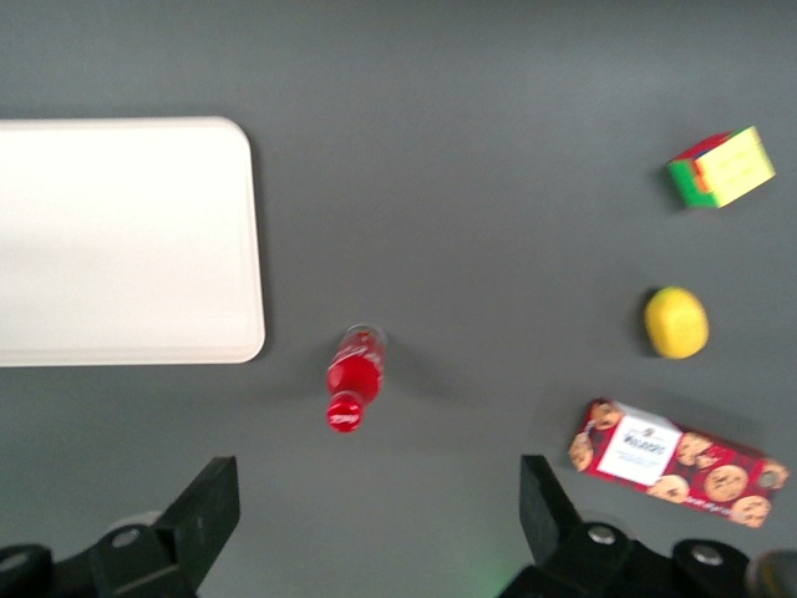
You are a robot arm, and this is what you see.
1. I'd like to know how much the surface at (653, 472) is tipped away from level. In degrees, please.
1
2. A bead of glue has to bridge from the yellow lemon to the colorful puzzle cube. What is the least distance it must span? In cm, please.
8.7
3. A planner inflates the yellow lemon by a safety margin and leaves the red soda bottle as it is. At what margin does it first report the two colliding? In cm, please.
28.8
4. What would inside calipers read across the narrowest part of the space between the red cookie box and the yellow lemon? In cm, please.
7.3
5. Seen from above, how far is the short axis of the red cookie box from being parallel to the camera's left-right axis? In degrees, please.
70
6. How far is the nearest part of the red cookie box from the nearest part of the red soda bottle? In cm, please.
25.3
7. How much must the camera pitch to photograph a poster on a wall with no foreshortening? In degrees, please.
78
